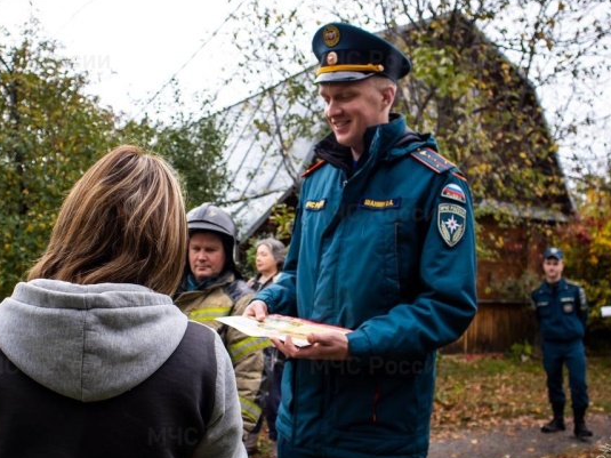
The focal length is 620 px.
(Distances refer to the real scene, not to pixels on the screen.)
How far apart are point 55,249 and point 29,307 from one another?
0.88ft

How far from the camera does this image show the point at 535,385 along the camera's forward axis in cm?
1255

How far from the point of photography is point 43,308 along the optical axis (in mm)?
1403

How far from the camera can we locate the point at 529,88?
10092 millimetres

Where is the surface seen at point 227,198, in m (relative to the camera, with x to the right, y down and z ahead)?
(-1.57, -0.62, 12.39)

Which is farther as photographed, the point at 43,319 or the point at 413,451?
the point at 413,451

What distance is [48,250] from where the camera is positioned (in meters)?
1.67

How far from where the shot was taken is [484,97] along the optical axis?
9958 millimetres

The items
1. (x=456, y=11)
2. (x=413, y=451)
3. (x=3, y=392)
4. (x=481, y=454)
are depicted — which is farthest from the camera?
(x=456, y=11)

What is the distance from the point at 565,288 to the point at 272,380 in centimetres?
424

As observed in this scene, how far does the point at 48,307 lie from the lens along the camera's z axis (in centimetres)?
141

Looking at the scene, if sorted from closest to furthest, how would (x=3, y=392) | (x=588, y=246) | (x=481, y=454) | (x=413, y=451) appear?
1. (x=3, y=392)
2. (x=413, y=451)
3. (x=481, y=454)
4. (x=588, y=246)

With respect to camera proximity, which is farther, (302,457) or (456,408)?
(456,408)

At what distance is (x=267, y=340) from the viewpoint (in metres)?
2.81

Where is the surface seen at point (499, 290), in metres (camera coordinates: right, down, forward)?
(5.04, 1.62, 16.65)

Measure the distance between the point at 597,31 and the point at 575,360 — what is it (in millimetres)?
4799

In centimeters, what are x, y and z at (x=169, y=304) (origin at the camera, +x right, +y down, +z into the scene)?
(-36, 20, 162)

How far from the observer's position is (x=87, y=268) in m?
1.60

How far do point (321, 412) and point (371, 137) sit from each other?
1.13 metres

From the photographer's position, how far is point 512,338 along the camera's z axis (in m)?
16.6

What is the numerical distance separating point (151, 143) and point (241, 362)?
8.10 meters

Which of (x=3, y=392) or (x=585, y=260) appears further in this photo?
(x=585, y=260)

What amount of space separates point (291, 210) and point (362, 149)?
7650 mm
